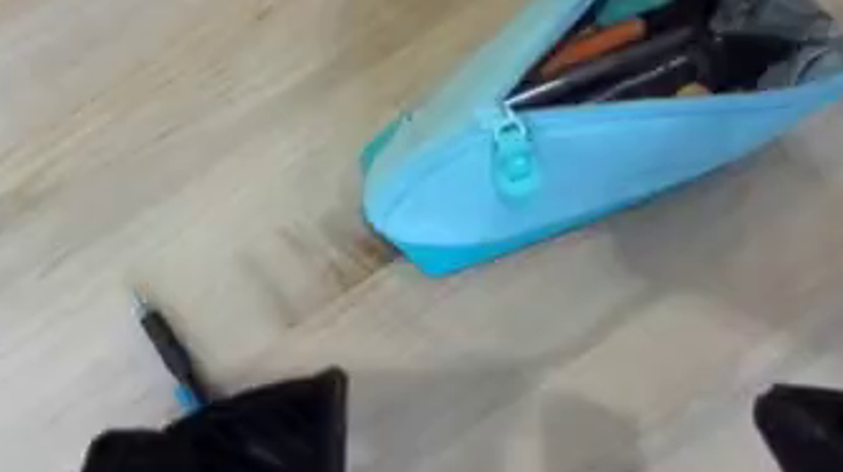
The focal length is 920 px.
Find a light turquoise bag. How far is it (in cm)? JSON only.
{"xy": [490, 175], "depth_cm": 39.6}
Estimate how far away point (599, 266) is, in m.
0.466
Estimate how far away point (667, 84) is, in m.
0.446
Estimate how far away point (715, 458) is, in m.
0.453
